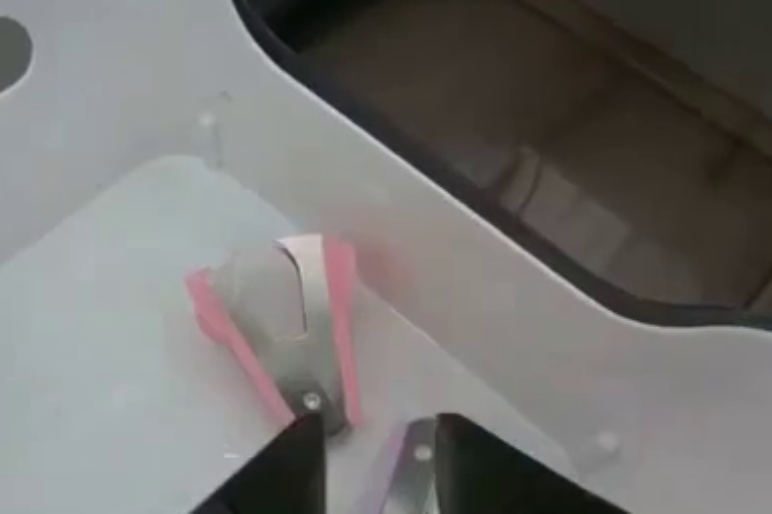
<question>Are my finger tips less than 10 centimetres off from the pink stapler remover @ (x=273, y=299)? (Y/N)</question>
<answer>Y</answer>
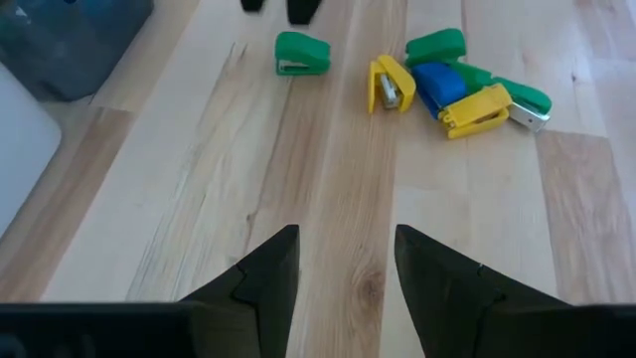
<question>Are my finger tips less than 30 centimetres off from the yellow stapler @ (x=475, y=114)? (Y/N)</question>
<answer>Y</answer>
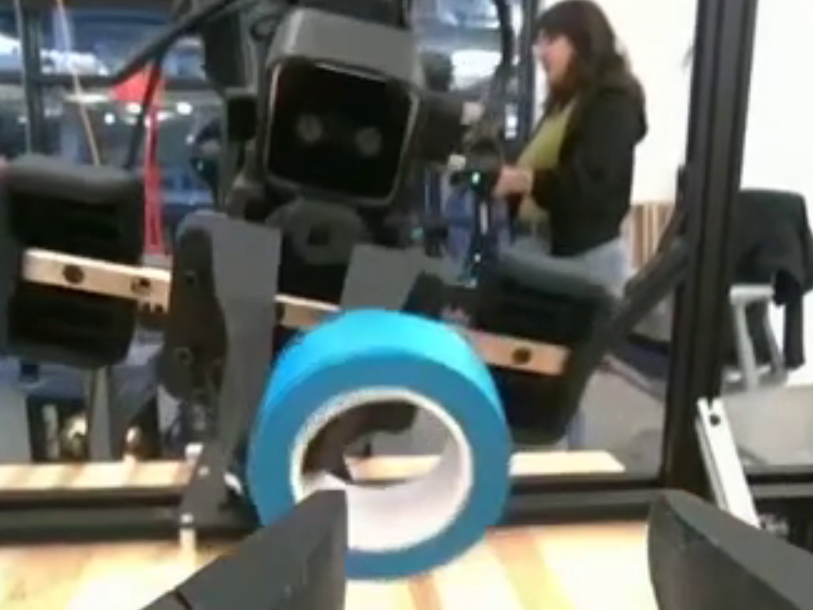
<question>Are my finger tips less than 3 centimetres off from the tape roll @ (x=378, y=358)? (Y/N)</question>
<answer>N</answer>
